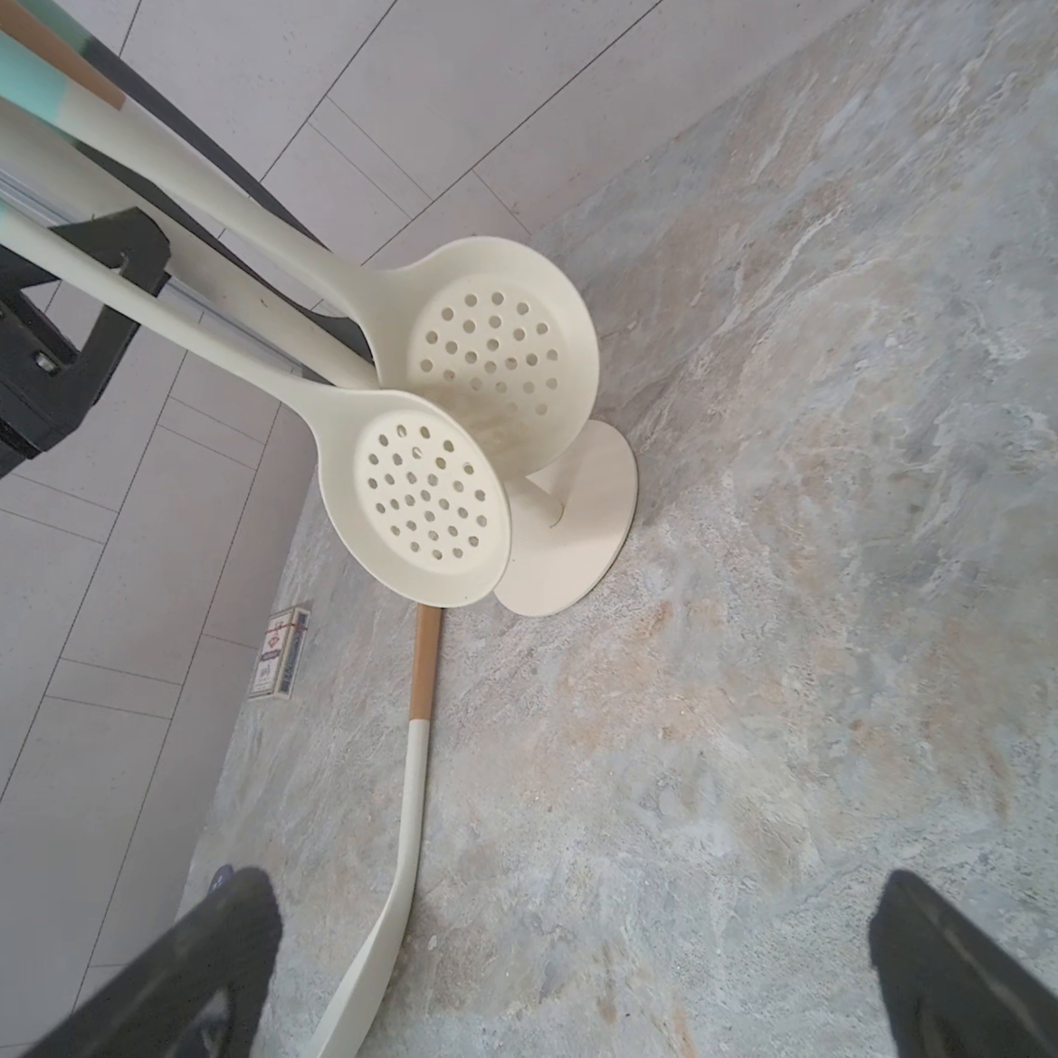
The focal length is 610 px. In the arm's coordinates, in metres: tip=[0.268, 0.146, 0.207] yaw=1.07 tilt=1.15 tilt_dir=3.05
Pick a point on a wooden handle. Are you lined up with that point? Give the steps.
Wooden handle: at (431, 637)
Going straight down, the gripper lands at: (936, 920)
Error right in the picture ≈ -0.310 m
Error up in the picture ≈ 0.179 m
Picture right, in the arm's axes = (cos(yaw), sin(yaw)) = (cos(1.07), sin(1.07)) = (0.480, 0.877)
Picture up, in the arm's axes = (-sin(yaw), cos(yaw)) = (-0.877, 0.480)
Move = error right · picture right + error up · picture up = -0.310 · (0.480, 0.877) + 0.179 · (-0.877, 0.480) = (-0.306, -0.186) m
New position = tip + move = (0.268, 0.146) + (-0.306, -0.186) = (-0.038, -0.040) m
Distance to move = √((-0.306)² + (-0.186)²) = 0.358 m
Lined up (within 0.02 m)? 0.358 ≥ 0.02, so no
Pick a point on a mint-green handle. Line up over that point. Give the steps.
Mint-green handle: at (9, 68)
Going straight down, the gripper lands at: (936, 920)
Error right in the picture ≈ -0.111 m
Error up in the picture ≈ 0.197 m
Picture right, in the arm's axes = (cos(yaw), sin(yaw)) = (cos(1.07), sin(1.07)) = (0.480, 0.877)
Picture up, in the arm's axes = (-sin(yaw), cos(yaw)) = (-0.877, 0.480)
Move = error right · picture right + error up · picture up = -0.111 · (0.480, 0.877) + 0.197 · (-0.877, 0.480) = (-0.226, -0.003) m
New position = tip + move = (0.268, 0.146) + (-0.226, -0.003) = (0.042, 0.143) m
Distance to move = √((-0.226)² + (-0.003)²) = 0.226 m
Already lined up (within 0.02 m)? 0.226 ≥ 0.02, so no
